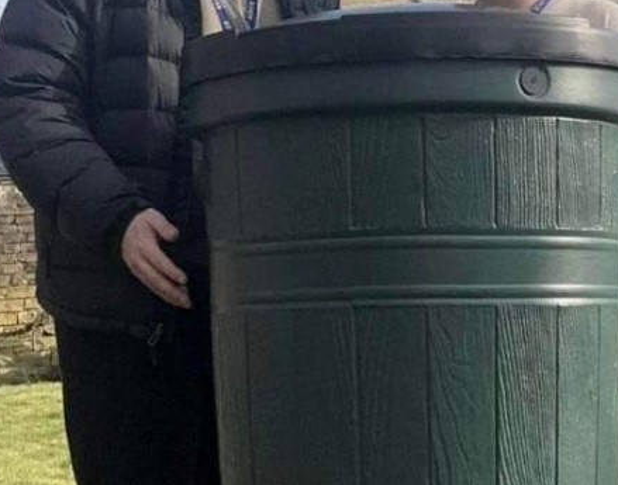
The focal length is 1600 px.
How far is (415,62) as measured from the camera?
1992 mm

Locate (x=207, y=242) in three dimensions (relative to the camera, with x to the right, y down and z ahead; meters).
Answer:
(-0.15, 0.00, 2.40)

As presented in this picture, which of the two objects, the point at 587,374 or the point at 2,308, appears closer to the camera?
the point at 587,374

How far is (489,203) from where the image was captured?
1998 millimetres

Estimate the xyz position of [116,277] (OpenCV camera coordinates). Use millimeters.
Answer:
(-308, 56, 2582)

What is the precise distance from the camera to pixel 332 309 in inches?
79.1

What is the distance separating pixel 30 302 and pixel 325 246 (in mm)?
11534

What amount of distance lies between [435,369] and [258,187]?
0.34 m

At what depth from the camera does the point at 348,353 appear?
2.00 meters

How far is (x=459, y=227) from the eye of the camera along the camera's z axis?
6.52 ft

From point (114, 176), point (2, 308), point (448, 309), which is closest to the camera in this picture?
point (448, 309)

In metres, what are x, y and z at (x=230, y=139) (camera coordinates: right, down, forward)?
(-0.10, -0.14, 2.15)

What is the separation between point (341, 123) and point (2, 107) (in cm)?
75

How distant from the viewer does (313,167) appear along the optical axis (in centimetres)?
204

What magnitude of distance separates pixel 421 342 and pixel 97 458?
2.79 ft

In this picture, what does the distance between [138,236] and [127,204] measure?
68 millimetres

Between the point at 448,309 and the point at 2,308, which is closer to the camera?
the point at 448,309

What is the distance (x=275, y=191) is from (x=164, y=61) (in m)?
0.66

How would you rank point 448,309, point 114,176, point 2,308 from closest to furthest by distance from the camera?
1. point 448,309
2. point 114,176
3. point 2,308

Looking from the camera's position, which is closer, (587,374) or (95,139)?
(587,374)

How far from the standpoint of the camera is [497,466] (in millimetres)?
2000

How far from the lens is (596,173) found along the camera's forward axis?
2.10 m

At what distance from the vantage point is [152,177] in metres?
2.64
